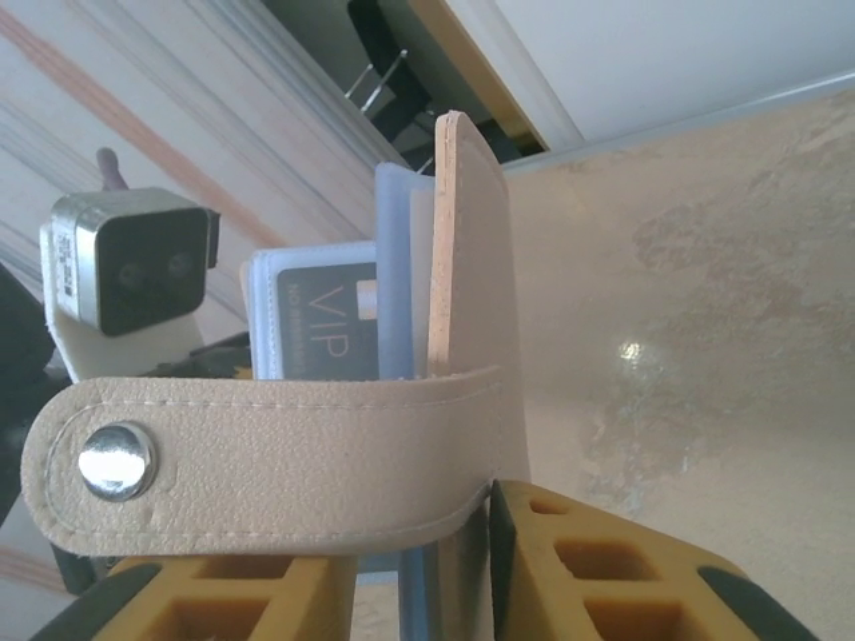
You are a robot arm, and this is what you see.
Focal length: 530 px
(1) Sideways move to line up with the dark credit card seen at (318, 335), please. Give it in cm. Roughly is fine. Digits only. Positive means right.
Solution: -3
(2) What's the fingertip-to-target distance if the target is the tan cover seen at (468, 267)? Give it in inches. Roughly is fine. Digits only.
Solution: 2
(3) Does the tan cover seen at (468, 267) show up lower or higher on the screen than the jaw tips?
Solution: higher
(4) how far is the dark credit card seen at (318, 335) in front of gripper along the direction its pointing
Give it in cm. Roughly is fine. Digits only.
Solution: 6
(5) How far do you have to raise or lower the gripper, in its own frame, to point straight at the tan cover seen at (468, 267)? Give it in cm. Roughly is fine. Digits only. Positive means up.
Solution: 3
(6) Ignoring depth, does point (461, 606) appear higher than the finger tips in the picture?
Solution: no
